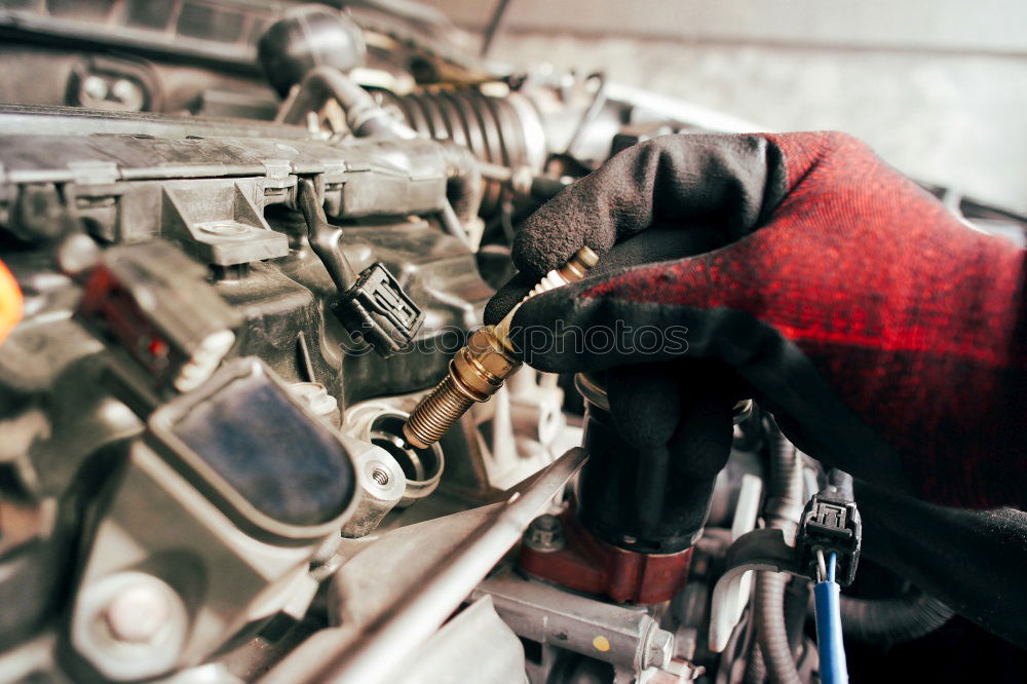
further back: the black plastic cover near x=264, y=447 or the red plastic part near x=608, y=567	red plastic part
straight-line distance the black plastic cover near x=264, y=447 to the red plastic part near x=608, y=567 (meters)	0.14
